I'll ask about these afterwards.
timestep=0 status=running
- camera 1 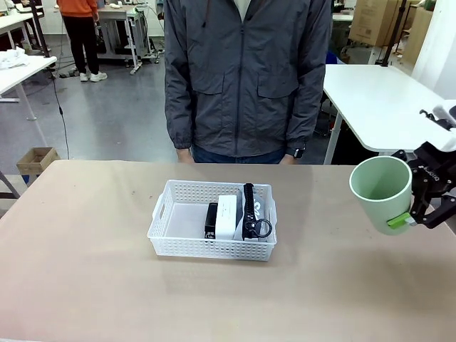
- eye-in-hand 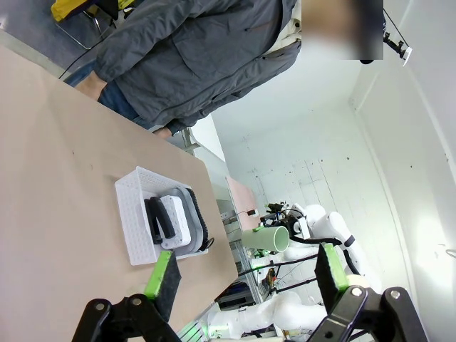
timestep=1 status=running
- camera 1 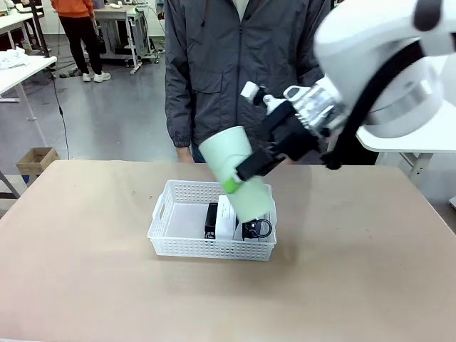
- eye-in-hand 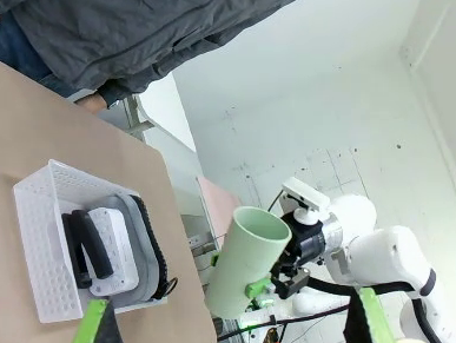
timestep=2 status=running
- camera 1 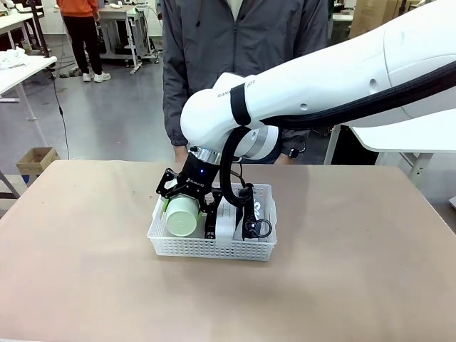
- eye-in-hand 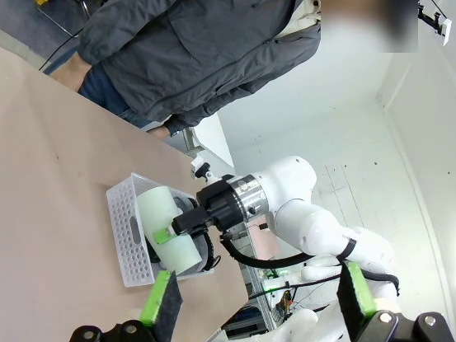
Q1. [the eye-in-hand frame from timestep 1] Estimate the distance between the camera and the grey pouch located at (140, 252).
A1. around 0.68 m

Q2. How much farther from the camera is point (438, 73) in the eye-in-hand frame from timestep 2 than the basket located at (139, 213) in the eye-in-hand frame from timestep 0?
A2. 1.67 m

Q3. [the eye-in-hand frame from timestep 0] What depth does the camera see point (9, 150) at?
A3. around 0.30 m

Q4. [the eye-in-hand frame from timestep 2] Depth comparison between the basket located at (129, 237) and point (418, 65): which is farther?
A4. point (418, 65)

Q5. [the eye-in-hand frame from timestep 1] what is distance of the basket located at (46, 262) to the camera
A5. around 0.50 m

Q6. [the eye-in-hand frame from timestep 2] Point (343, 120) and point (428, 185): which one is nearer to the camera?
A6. point (428, 185)

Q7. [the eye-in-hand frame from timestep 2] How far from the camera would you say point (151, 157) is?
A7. around 0.81 m

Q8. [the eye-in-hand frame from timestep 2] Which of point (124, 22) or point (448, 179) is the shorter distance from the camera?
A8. point (124, 22)

